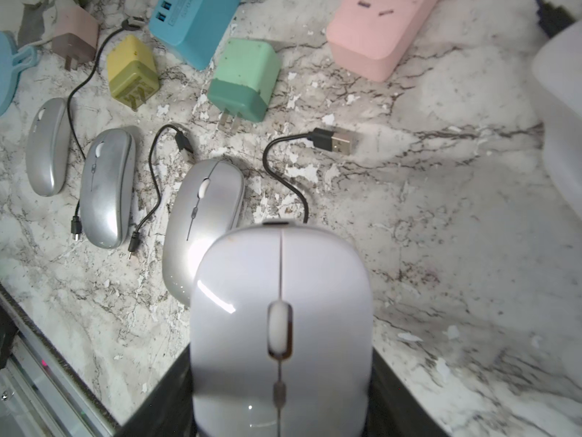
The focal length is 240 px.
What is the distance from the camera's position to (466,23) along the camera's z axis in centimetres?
15.1

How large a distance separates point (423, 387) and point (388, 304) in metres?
0.044

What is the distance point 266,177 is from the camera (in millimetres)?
186

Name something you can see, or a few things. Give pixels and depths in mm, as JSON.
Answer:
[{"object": "white wireless mouse", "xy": [282, 287], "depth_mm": 68}]

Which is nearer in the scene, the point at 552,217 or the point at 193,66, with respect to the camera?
the point at 552,217

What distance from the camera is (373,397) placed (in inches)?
2.99

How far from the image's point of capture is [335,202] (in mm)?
167

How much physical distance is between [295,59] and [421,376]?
211 mm

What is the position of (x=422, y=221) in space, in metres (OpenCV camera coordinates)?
(0.076, 0.002, 0.150)

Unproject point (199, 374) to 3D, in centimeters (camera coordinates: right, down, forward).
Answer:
(-2.7, 4.2, 6.9)

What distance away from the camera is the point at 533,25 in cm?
14.1

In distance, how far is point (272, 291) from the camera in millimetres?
68

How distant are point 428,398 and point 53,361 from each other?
14.20 inches

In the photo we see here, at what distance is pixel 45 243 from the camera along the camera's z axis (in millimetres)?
277

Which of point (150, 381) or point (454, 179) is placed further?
point (150, 381)

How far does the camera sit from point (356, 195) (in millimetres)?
163

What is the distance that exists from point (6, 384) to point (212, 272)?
0.412 metres

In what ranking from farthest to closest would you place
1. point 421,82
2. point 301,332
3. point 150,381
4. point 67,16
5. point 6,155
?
1. point 6,155
2. point 67,16
3. point 150,381
4. point 421,82
5. point 301,332
